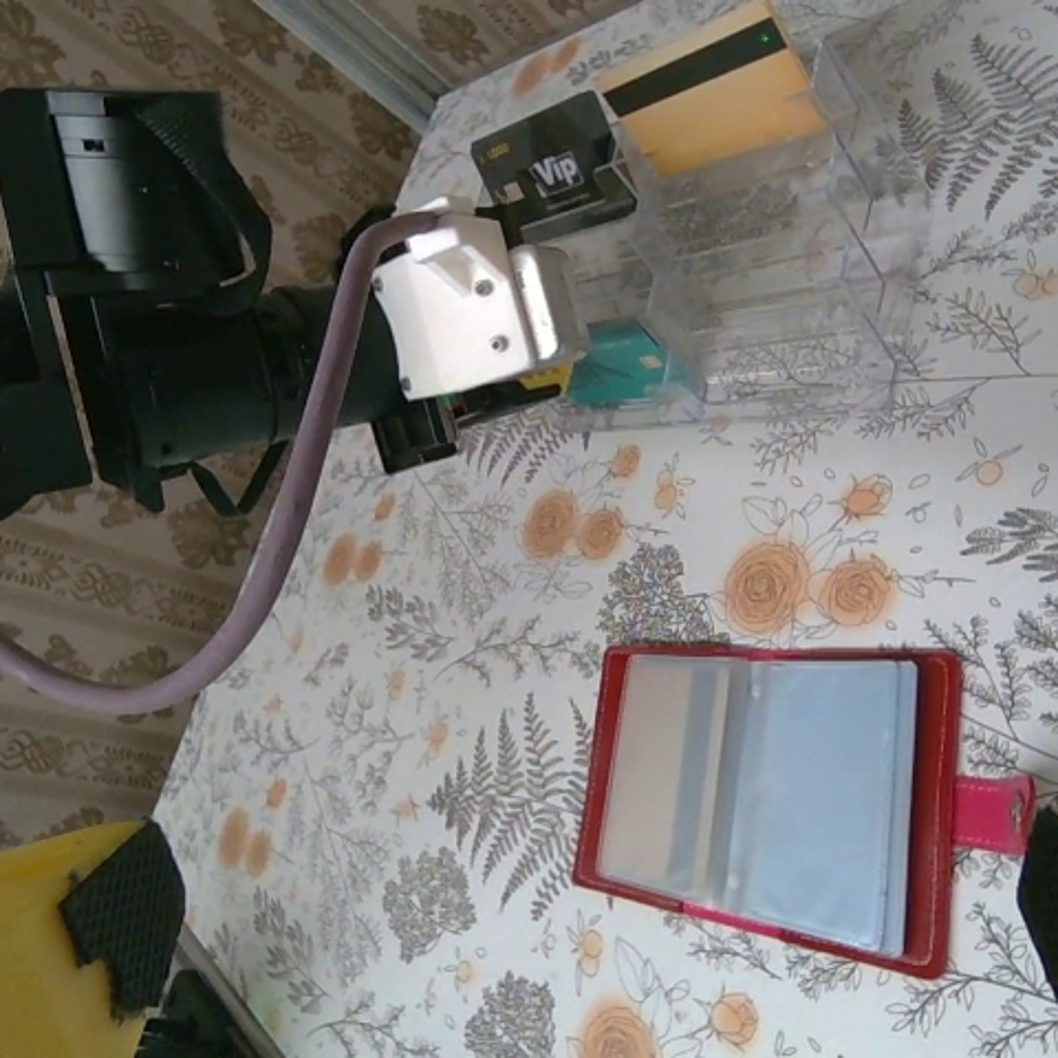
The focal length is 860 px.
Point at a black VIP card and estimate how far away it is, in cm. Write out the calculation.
Position in the image: (545, 170)
Opposite edges: (531, 118), (580, 228)
Size in pixels = sqrt((580 - 531)^2 + (228 - 118)^2) = 120 px
Physical size ≈ 5.4 cm
Distance = focal length * physical size / size in pixels = 860 * 5.4 / 120 = 38.7 cm
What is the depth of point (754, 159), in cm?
34.6
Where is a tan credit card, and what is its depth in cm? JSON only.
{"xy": [721, 93], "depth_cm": 33.1}
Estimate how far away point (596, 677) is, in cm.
40.8
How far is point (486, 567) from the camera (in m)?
0.495
